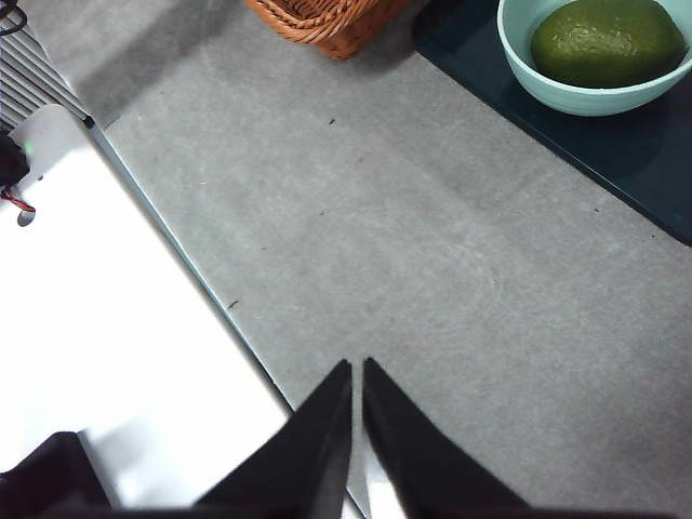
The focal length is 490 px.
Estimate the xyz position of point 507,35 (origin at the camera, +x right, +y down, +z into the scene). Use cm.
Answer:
(9.5, -13.8, 30.3)

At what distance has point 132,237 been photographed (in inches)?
15.43

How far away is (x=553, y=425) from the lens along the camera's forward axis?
273mm

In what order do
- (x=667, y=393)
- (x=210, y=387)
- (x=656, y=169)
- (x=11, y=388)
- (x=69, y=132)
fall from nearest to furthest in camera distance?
(x=667, y=393)
(x=656, y=169)
(x=210, y=387)
(x=11, y=388)
(x=69, y=132)

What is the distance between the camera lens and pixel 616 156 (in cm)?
30.8

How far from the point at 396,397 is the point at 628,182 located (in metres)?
0.266

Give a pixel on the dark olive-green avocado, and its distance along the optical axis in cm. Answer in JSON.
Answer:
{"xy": [606, 42], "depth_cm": 27.9}

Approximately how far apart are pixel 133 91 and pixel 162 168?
9.5 centimetres

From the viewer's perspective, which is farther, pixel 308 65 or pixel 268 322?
pixel 308 65

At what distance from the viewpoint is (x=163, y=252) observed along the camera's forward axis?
0.379 m

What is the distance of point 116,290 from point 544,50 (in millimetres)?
346

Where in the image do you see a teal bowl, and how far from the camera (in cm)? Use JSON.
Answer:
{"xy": [540, 85], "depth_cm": 28.3}

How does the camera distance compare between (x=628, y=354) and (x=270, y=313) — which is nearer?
(x=628, y=354)

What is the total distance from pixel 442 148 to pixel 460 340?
0.446ft

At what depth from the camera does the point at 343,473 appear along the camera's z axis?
10.4 centimetres

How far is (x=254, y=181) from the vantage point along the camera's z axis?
37.9 centimetres

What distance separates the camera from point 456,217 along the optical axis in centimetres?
32.5

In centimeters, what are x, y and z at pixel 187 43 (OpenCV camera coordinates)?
(-15.2, -19.6, 44.7)

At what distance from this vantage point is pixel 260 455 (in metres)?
0.079
